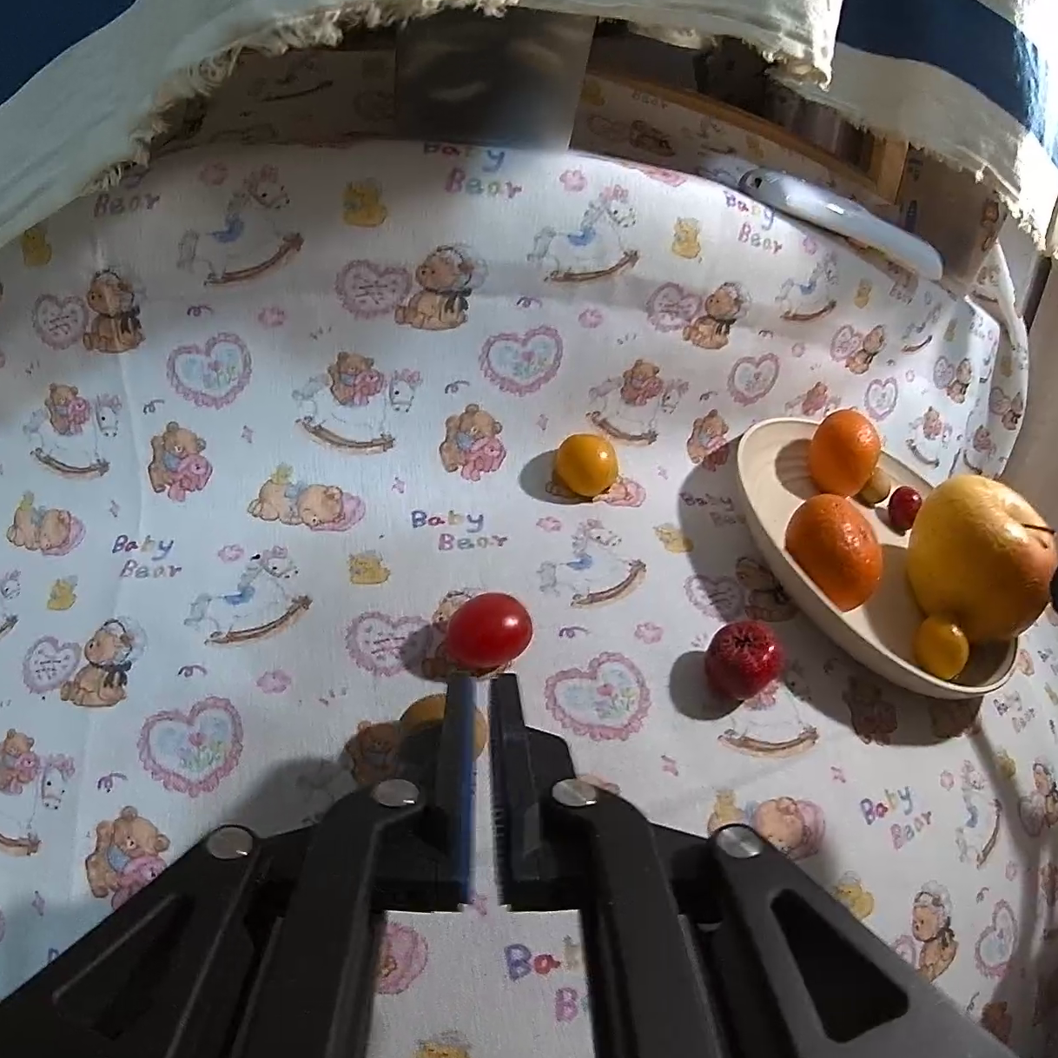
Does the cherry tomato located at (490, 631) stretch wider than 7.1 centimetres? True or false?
False

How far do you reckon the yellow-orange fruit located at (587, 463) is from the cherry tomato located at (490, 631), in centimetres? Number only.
10.0

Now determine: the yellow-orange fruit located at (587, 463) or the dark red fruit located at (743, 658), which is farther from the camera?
yellow-orange fruit

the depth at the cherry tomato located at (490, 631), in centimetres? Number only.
16.2

